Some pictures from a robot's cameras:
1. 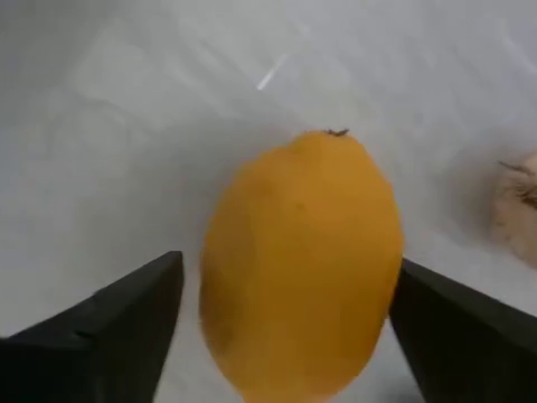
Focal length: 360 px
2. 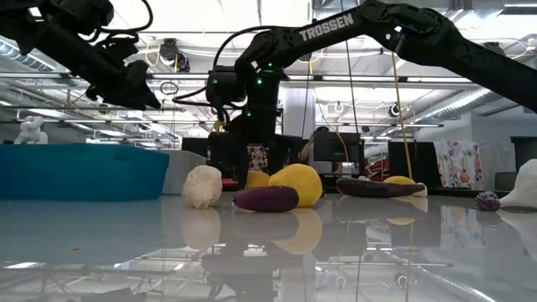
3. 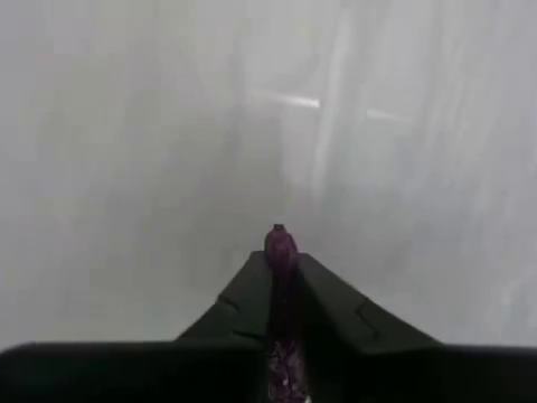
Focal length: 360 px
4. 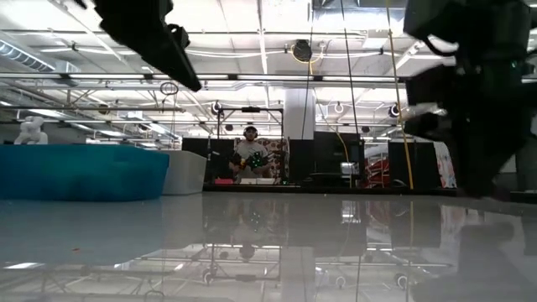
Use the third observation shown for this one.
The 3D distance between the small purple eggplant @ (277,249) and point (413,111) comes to 6.7 centimeters.
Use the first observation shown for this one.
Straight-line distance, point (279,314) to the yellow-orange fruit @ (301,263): 1.4 centimeters.
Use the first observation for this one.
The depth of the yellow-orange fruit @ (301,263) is 8.4 centimeters.
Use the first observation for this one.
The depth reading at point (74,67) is 11.4 centimeters.
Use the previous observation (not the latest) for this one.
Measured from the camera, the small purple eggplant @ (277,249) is 10.5 centimeters away.
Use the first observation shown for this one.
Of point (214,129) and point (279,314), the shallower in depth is point (279,314).
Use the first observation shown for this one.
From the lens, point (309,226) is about 8.3 centimeters away.
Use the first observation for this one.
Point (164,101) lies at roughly 11.9 centimeters from the camera.
